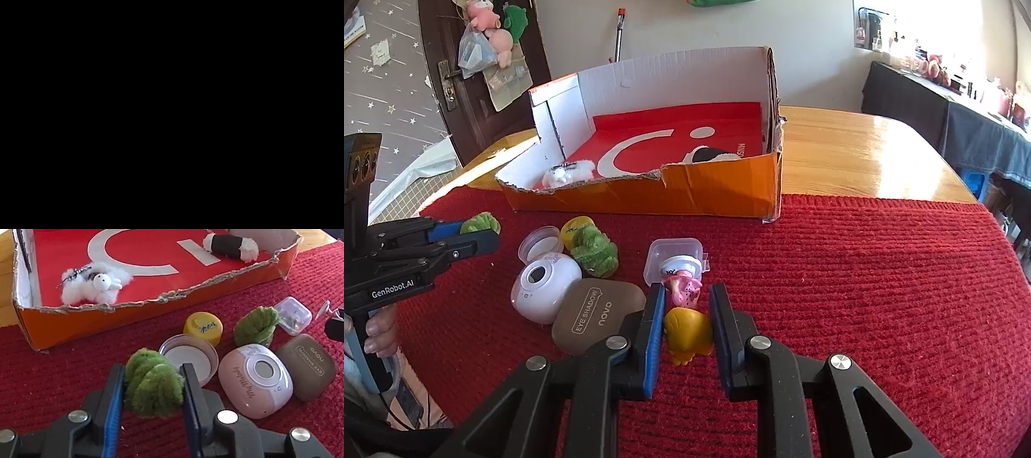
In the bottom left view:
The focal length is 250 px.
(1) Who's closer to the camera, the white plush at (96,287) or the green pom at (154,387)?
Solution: the green pom
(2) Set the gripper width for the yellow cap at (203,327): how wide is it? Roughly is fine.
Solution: 3 centimetres
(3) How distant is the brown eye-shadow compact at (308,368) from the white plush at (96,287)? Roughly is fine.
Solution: 18 centimetres
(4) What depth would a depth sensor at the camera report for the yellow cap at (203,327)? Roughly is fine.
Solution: 18 centimetres
